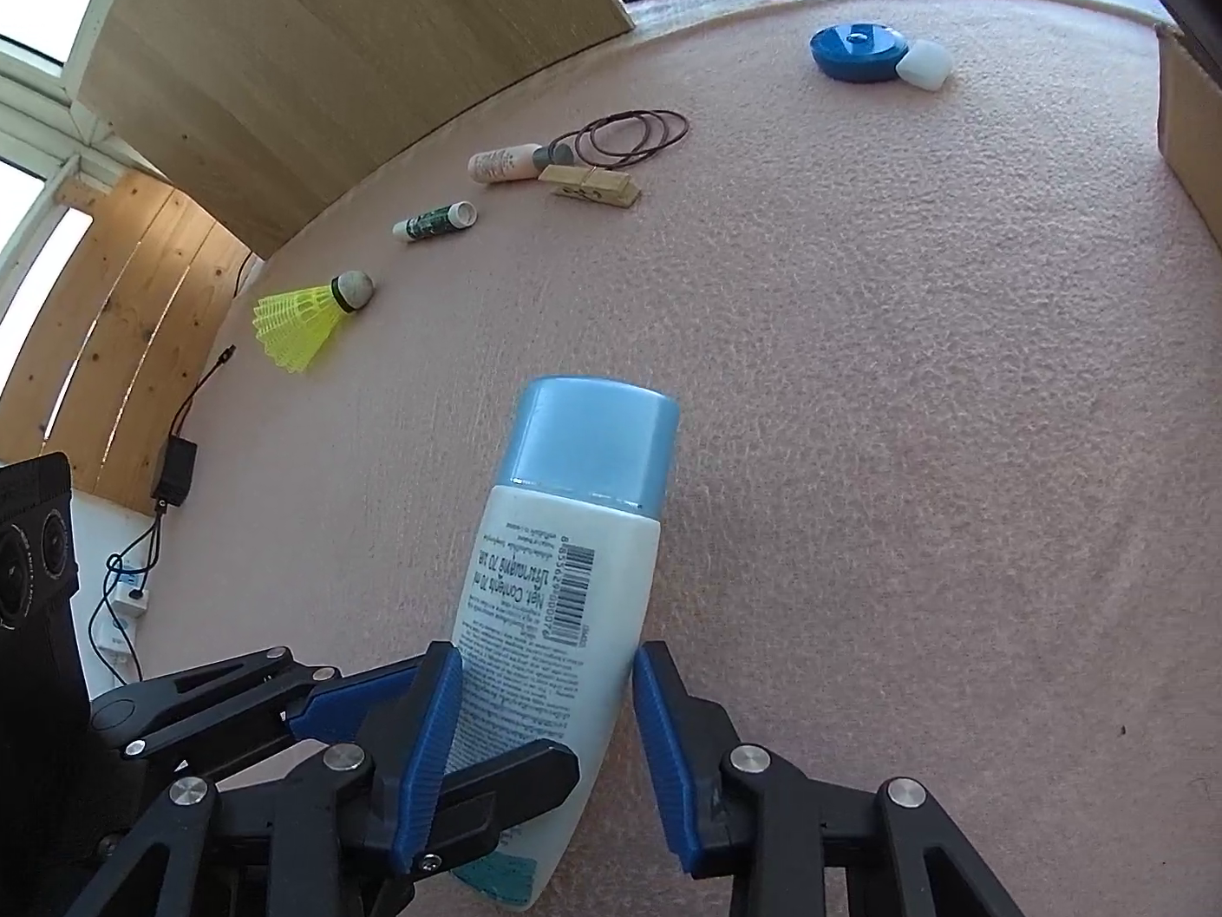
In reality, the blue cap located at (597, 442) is 3.8 centimeters wide.
